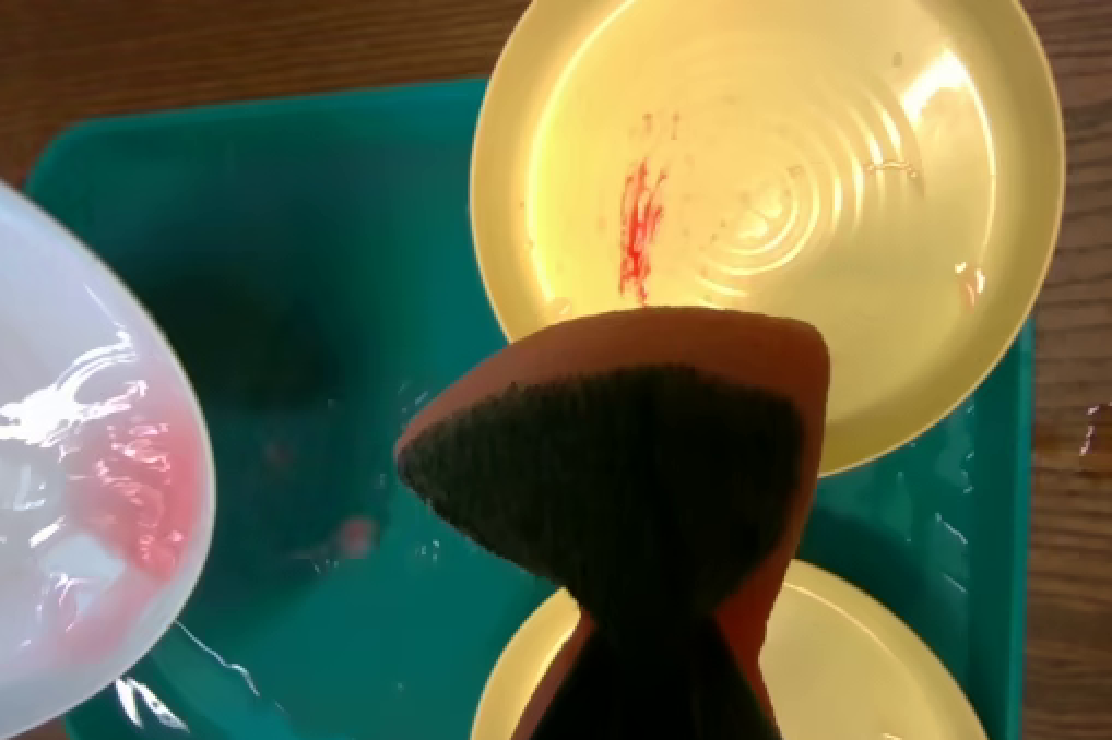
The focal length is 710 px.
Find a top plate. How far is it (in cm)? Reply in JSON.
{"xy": [774, 156], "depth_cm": 23.9}
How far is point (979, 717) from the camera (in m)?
0.24
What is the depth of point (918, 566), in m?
0.25
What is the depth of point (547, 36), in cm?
23.2
